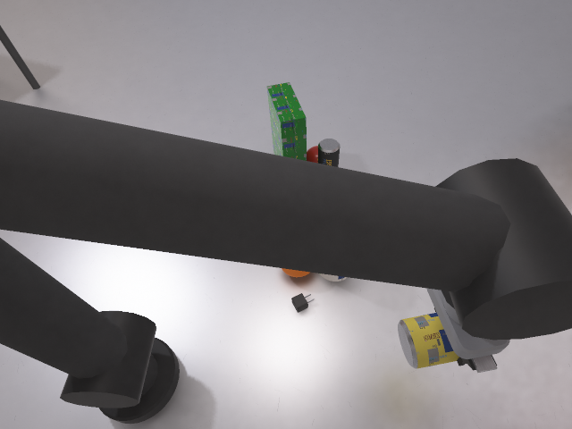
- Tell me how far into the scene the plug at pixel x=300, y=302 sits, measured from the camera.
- around 69.6 centimeters
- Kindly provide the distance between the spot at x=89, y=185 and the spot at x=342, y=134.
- around 94.8 centimeters
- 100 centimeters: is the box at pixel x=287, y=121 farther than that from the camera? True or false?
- false
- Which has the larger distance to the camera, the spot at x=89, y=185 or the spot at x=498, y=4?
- the spot at x=498, y=4
